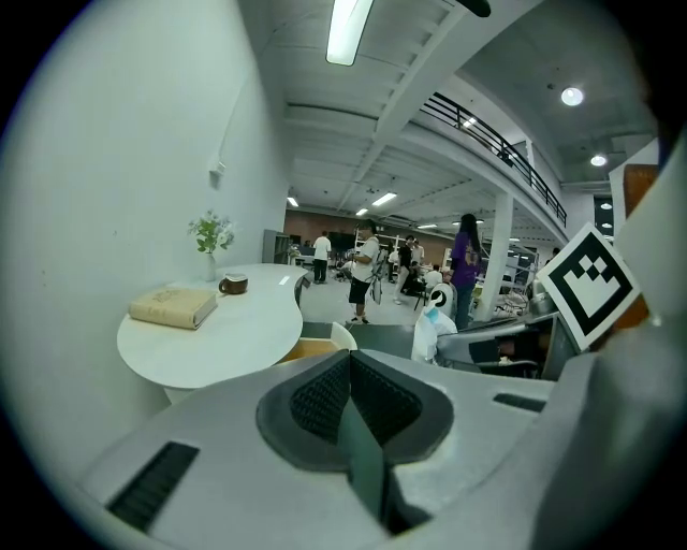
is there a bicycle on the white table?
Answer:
No, there isn't.
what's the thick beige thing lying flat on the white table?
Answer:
It's a book.
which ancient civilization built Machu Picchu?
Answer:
The Inca built Machu Picchu.
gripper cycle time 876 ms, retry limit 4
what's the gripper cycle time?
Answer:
The gripper cycle time is 876 ms.
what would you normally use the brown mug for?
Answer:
It's for drinking hot drinks like coffee or tea.
Ranking the cup seen at [232, 283] and the spot at [286, 331] by distance from the camera, which comes out farther?
Answer:
The cup seen at [232, 283].
